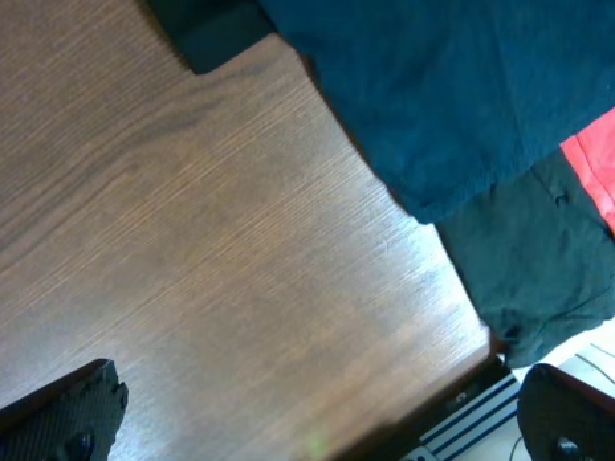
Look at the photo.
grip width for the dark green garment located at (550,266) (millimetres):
120
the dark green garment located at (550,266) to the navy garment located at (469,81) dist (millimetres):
173
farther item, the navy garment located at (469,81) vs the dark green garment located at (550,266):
dark green garment
